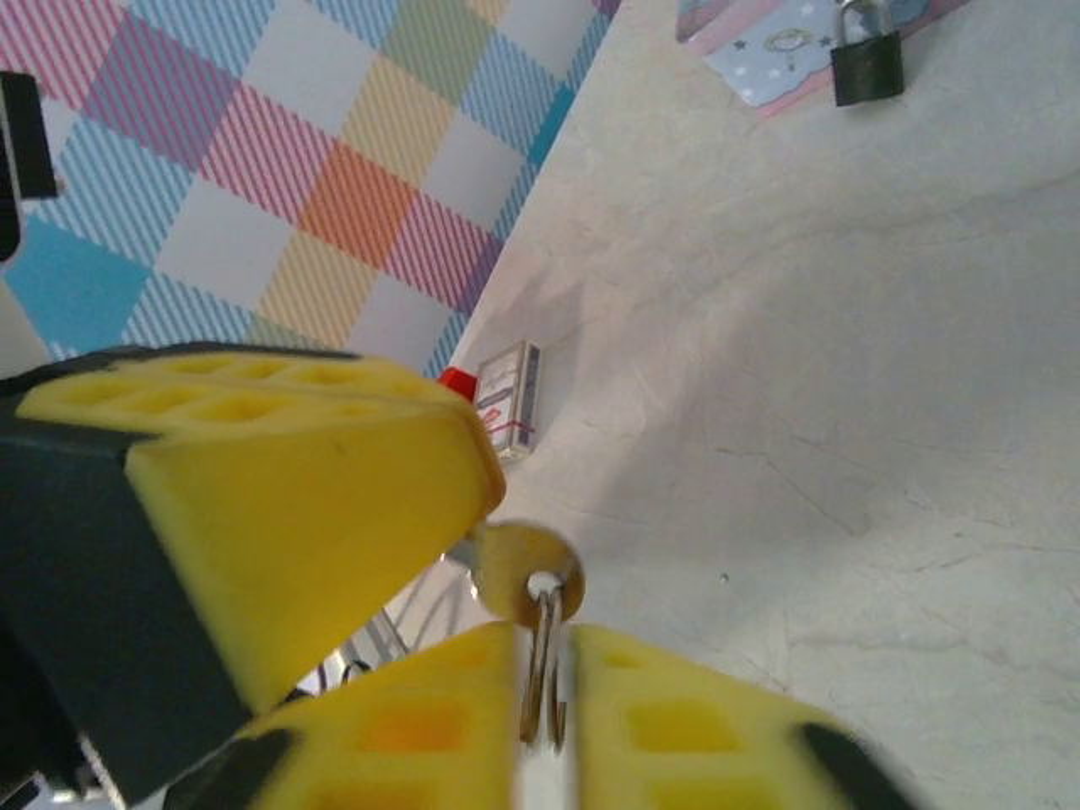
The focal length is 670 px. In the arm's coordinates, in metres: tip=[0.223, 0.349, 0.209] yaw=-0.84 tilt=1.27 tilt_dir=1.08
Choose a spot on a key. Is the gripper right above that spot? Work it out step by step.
Key: pixel (527, 577)
Where the gripper would land: (542, 657)
Error right in the picture ≈ 0.003 m
Error up in the picture ≈ 0.009 m
Picture right, in the arm's axes = (cos(yaw), sin(yaw)) = (cos(-0.84), sin(-0.84)) = (0.667, -0.745)
Picture up, in the arm's axes = (-sin(yaw), cos(yaw)) = (0.745, 0.667)
Move = error right · picture right + error up · picture up = 0.003 · (0.667, -0.745) + 0.009 · (0.745, 0.667) = (0.009, 0.004) m
Target = tip + move = (0.223, 0.349) + (0.009, 0.004) = (0.232, 0.353) m
Length of the move = √(0.009² + 0.004²) = 0.010 m
Lined up (within 0.02 m)? 0.010 < 0.02, so yes
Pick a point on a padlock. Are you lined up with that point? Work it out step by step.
Padlock: pixel (868, 59)
Where the gripper would land: (542, 657)
Error right in the picture ≈ 0.065 m
Error up in the picture ≈ 0.297 m
Picture right, in the arm's axes = (cos(yaw), sin(yaw)) = (cos(-0.84), sin(-0.84)) = (0.667, -0.745)
Picture up, in the arm's axes = (-sin(yaw), cos(yaw)) = (0.745, 0.667)
Move = error right · picture right + error up · picture up = 0.065 · (0.667, -0.745) + 0.297 · (0.745, 0.667) = (0.265, 0.150) m
Target = tip + move = (0.223, 0.349) + (0.265, 0.150) = (0.488, 0.499) m
Length of the move = √(0.265² + 0.150²) = 0.305 m
Lined up (within 0.02 m)? 0.305 ≥ 0.02, so no
